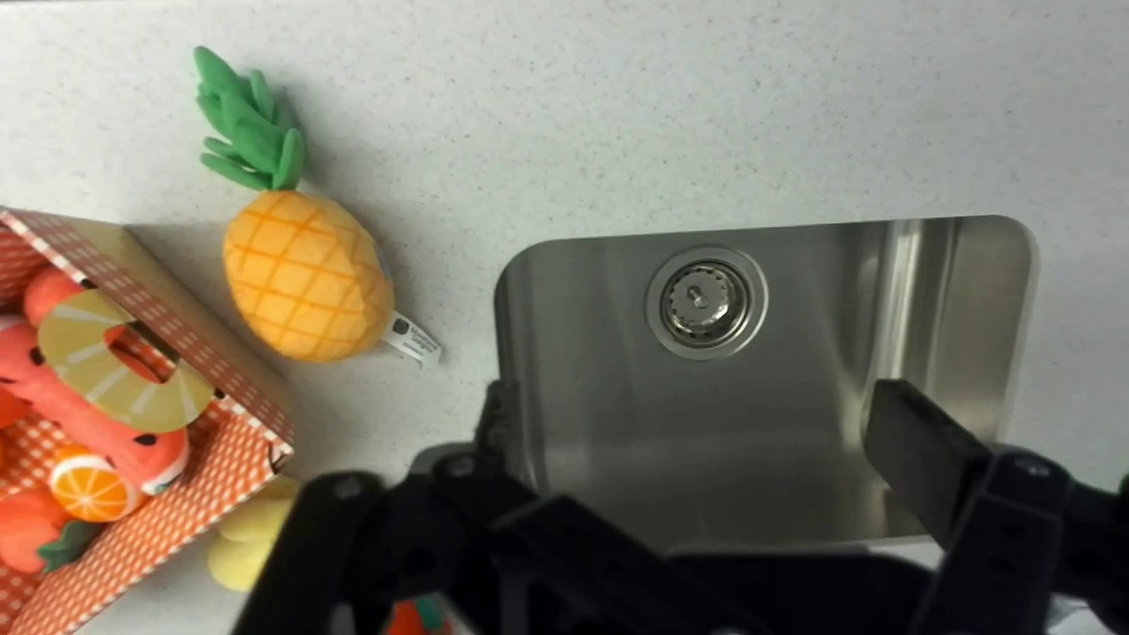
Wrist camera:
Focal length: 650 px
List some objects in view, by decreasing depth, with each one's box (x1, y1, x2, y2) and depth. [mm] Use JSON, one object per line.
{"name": "stainless steel sink", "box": [496, 217, 1033, 550], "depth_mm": 508}
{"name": "metal sink drain", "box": [646, 247, 767, 360], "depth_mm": 482}
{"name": "yellow plush toy", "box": [207, 475, 300, 592], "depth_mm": 409}
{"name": "orange slice toy", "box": [49, 444, 148, 523], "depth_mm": 397}
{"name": "orange checkered box", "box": [0, 206, 293, 635], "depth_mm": 389}
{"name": "pineapple plush toy", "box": [195, 48, 393, 362], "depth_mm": 335}

